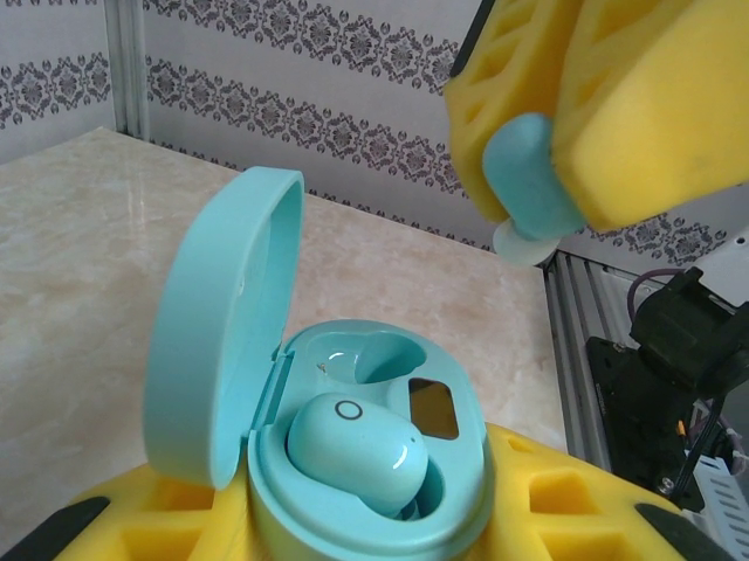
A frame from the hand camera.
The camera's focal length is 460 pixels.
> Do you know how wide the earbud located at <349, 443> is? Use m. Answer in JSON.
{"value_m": 0.015}
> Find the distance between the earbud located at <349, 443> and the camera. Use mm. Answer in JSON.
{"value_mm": 70}
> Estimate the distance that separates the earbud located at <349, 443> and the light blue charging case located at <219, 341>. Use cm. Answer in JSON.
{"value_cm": 2.6}
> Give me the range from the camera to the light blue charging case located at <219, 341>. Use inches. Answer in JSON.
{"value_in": 2.4}
